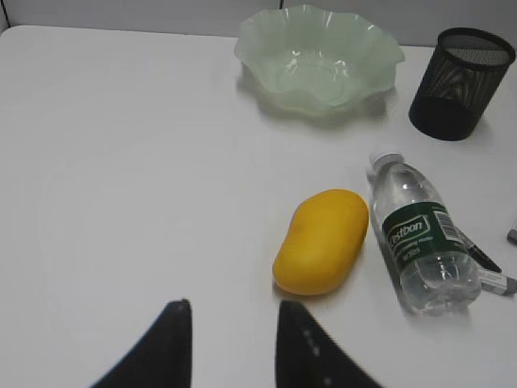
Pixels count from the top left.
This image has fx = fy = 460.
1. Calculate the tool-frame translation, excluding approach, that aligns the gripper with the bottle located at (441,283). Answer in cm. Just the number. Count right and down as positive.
[16.6, 10.9]
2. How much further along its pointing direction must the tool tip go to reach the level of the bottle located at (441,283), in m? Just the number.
0.222
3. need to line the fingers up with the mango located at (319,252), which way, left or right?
right
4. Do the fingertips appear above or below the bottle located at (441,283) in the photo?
Below.
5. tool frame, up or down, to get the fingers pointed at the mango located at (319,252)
down
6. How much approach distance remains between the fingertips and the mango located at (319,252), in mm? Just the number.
242
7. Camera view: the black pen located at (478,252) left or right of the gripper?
right
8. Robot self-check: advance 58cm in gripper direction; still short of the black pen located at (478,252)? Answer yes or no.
No.
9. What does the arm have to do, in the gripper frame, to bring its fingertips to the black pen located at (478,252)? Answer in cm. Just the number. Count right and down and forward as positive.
[23.5, 11.9, 29.8]
